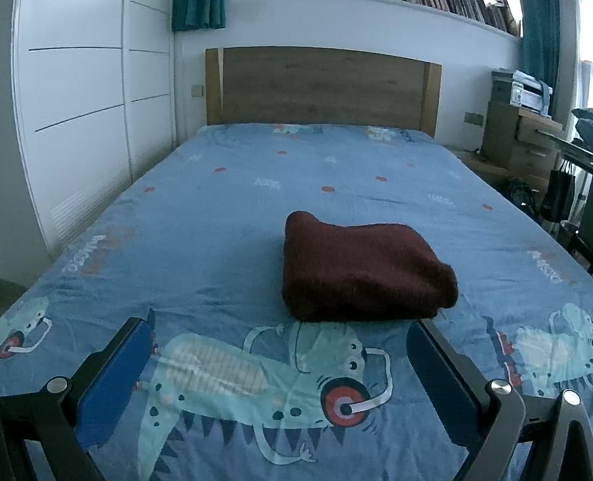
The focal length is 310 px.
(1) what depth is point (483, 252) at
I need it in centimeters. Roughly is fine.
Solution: 55 cm
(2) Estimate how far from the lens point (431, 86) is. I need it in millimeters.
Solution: 1642 mm
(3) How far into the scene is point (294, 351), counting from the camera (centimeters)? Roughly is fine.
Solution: 32 cm
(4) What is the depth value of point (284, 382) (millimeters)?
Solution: 285 mm
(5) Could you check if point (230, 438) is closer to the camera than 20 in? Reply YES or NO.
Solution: YES
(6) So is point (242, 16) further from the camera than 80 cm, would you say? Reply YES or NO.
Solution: YES
